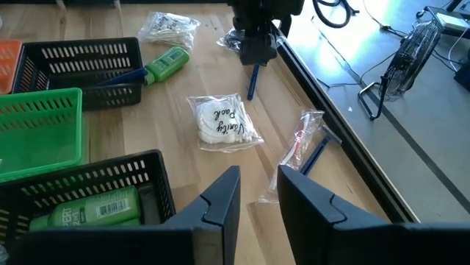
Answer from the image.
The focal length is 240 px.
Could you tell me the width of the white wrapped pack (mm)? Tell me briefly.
Edge to edge, the white wrapped pack spans 79 millimeters.

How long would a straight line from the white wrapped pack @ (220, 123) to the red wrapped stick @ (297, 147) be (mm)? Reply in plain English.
Straight-line distance, the white wrapped pack to the red wrapped stick: 123 millimeters.

